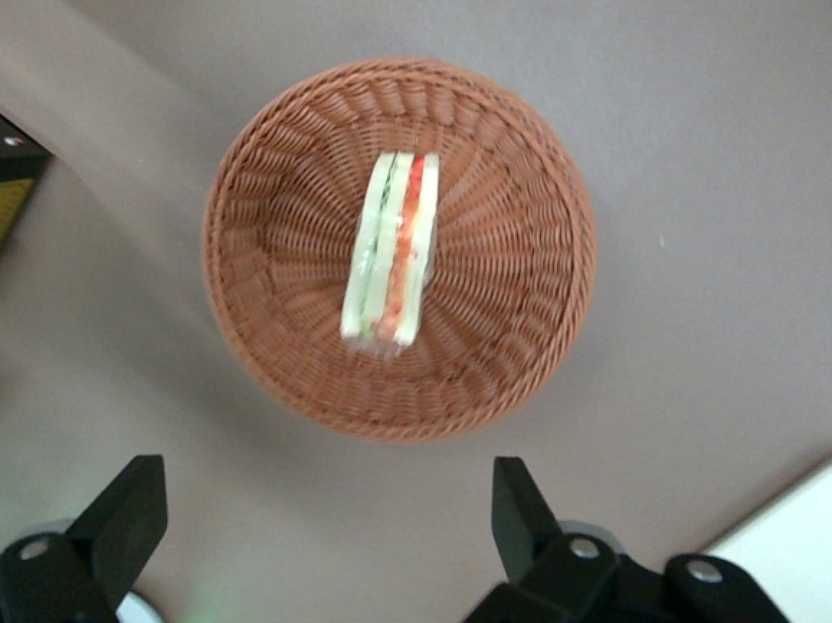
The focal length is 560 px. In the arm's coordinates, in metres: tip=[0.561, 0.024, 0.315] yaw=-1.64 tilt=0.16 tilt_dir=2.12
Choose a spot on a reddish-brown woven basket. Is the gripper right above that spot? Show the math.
Reddish-brown woven basket: at (507, 292)
Where the gripper would land: (394, 287)
Gap right in the picture ≈ 0.083 m
Gap up in the picture ≈ -0.029 m
Picture right, in the arm's axes = (cos(yaw), sin(yaw)) = (cos(-1.64), sin(-1.64)) = (-0.069, -0.998)
Picture up, in the arm's axes = (-sin(yaw), cos(yaw)) = (0.998, -0.069)
Move = gap right × picture right + gap up × picture up = 0.083 × (-0.069, -0.998) + (-0.029) × (0.998, -0.069) = (-0.035, -0.081) m
New position = tip + move = (0.561, 0.024) + (-0.035, -0.081) = (0.526, -0.057) m
Length of the move = √((-0.035)² + (-0.081)²) = 0.088 m
Lined up (within 0.02 m)? 0.088 ≥ 0.02, so no
